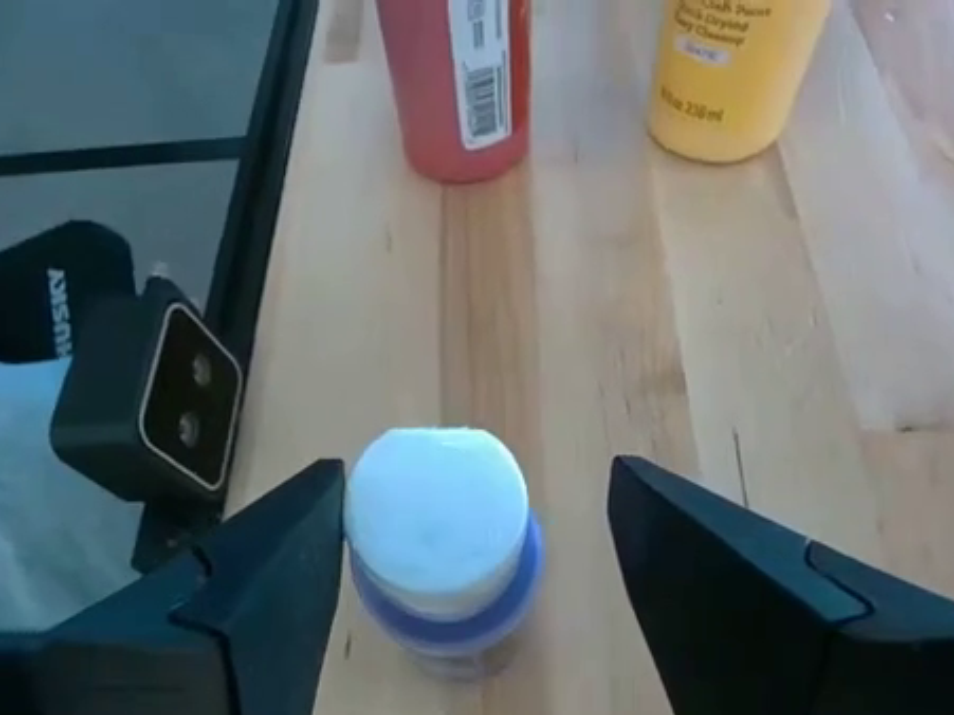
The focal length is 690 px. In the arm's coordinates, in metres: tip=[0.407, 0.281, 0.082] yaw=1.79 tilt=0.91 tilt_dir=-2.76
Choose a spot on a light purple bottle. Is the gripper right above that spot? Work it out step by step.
Light purple bottle: pixel (443, 548)
Spot straight below the gripper: (496, 489)
Gap right in the picture ≈ -0.007 m
Gap up in the picture ≈ -0.012 m
Picture right, in the arm's axes = (cos(yaw), sin(yaw)) = (cos(1.79), sin(1.79)) = (-0.217, 0.976)
Picture up, in the arm's axes = (-sin(yaw), cos(yaw)) = (-0.976, -0.217)
Move = gap right × picture right + gap up × picture up = -0.007 × (-0.217, 0.976) + (-0.012) × (-0.976, -0.217) = (0.013, -0.004) m
New position = tip + move = (0.407, 0.281) + (0.013, -0.004) = (0.420, 0.277) m
Length of the move = √(0.013² + (-0.004)²) = 0.014 m
Lined up (within 0.02 m)? 0.014 < 0.02, so yes
